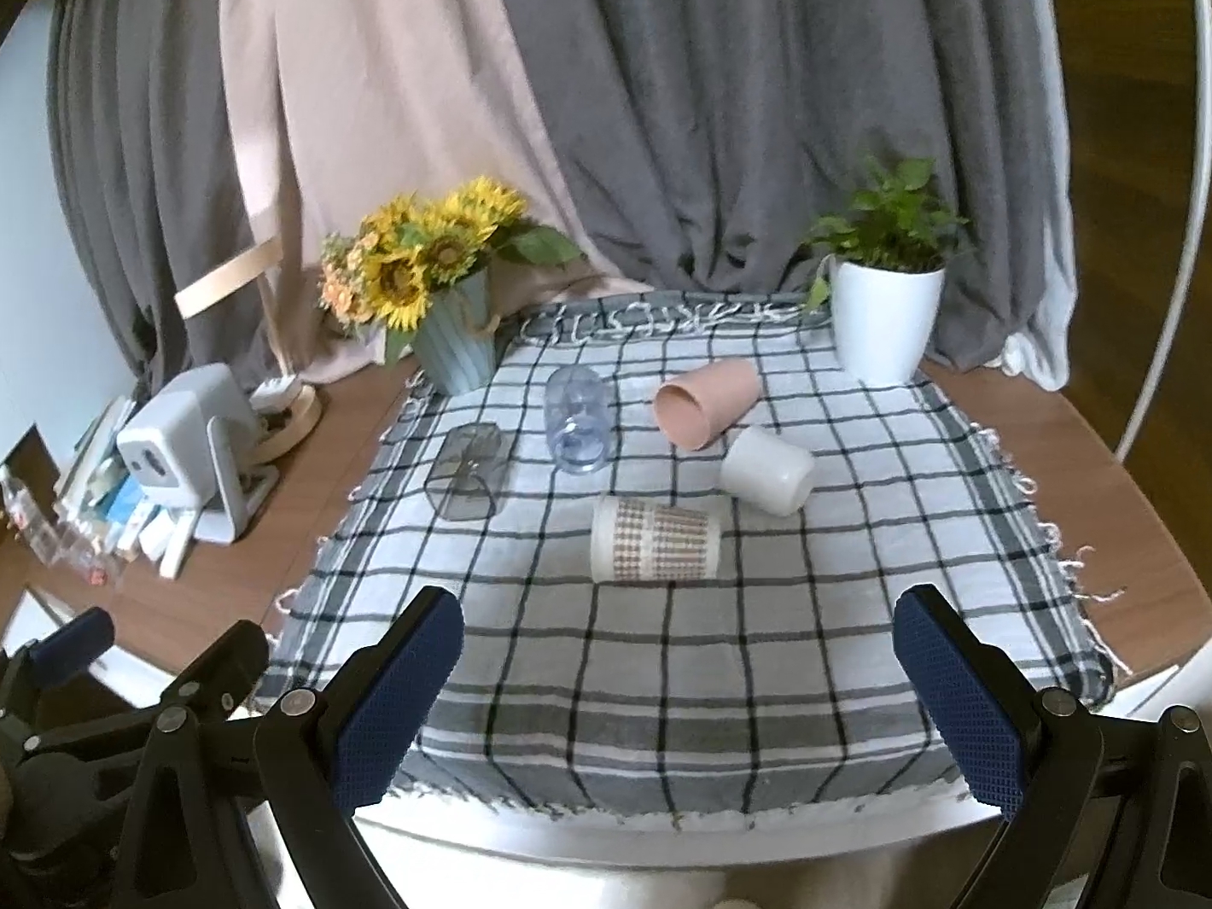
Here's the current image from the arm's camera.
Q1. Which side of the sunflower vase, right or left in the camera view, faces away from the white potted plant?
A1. Left.

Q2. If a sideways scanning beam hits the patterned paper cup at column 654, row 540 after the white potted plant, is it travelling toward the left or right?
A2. Left.

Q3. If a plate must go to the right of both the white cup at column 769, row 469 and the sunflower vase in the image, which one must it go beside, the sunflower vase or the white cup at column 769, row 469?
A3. The white cup.

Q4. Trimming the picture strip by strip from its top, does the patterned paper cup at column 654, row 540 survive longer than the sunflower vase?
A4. Yes.

